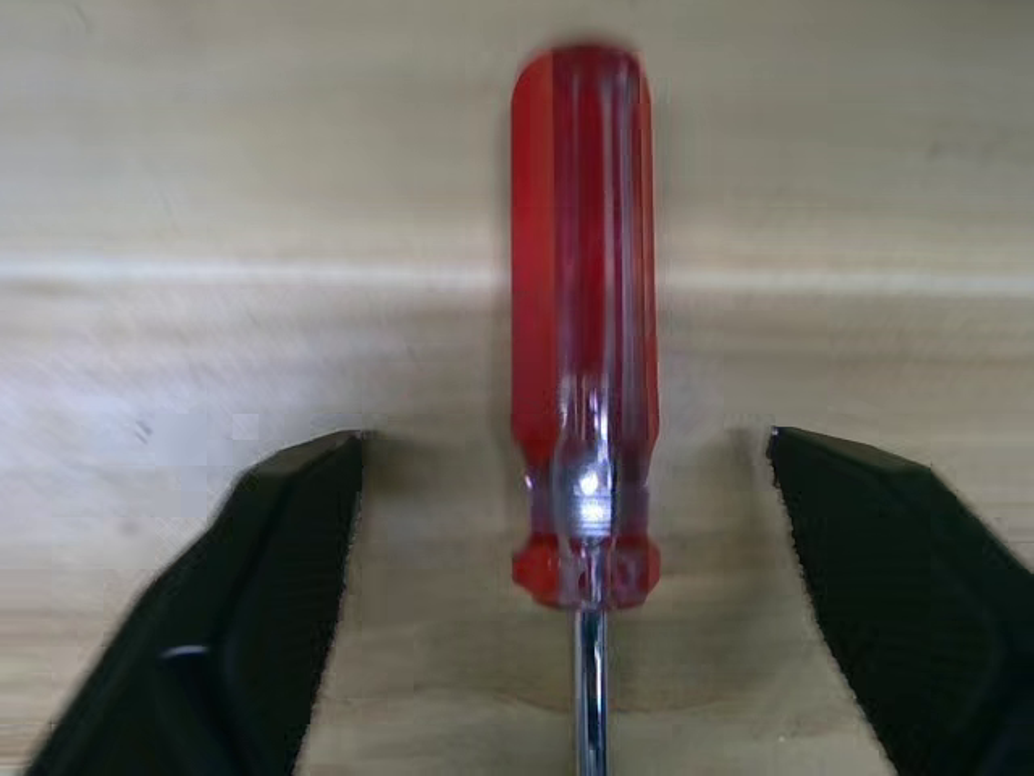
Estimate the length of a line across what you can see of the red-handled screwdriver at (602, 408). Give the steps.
Physical span: about 2.2 cm
Edges: (512, 409), (658, 408)
Span in pixels = sqrt((658 - 512)^2 + (409 - 408)^2) = 146 px
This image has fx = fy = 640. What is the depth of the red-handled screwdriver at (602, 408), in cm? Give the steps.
Distance = focal length * physical span / span in pixels = 640 * 2.2 / 146 = 9.6 cm
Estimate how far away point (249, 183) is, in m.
0.10
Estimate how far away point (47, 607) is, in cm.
9.9
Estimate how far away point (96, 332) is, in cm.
10.1
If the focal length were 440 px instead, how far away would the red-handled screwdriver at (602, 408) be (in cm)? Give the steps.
Distance = focal length * physical span / span in pixels = 440 * 2.2 / 146 = 6.6 cm
